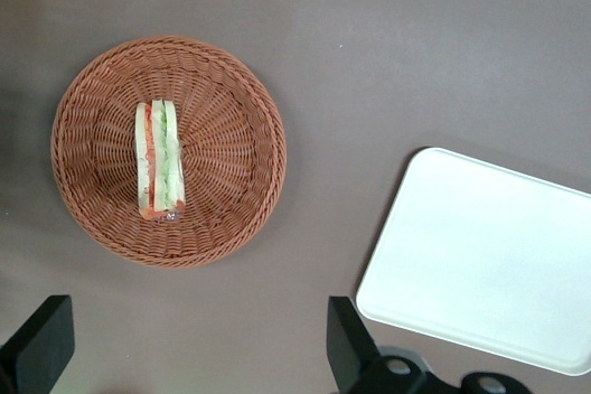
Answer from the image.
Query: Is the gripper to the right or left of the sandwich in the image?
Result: right
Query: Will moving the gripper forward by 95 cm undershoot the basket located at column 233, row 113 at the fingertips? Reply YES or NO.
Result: NO.
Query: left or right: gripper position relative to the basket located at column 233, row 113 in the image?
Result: left
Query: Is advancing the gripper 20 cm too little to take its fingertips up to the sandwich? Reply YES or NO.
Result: YES.
